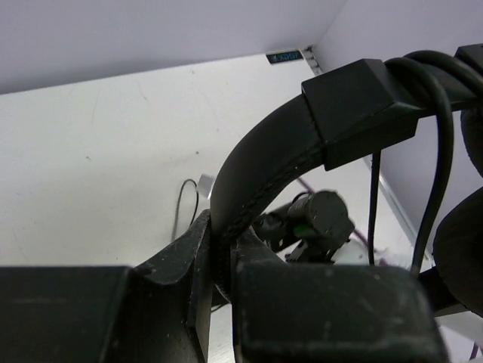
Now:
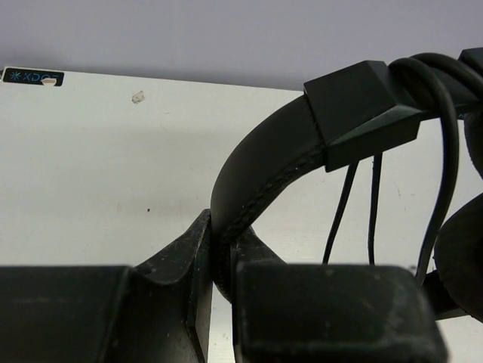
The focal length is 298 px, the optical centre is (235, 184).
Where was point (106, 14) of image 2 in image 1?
out of view
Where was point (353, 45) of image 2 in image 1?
[150, 22]
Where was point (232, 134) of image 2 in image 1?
[61, 145]
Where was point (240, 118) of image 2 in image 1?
[65, 125]
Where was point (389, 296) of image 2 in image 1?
on the gripper
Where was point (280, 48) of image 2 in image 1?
[76, 41]
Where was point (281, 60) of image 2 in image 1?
[85, 53]
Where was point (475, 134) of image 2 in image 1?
on the gripper
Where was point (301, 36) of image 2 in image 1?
[90, 23]
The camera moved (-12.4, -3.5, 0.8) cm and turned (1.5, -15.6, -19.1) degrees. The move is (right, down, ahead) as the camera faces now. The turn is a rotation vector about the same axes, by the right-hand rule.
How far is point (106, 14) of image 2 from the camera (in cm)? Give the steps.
Match in image 1: out of view, so can't triangulate
Depth by eye ≈ 49.2 cm
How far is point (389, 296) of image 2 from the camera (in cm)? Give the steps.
Match in image 1: it moves with the camera, so can't triangulate
Depth by eye ≈ 3.3 cm
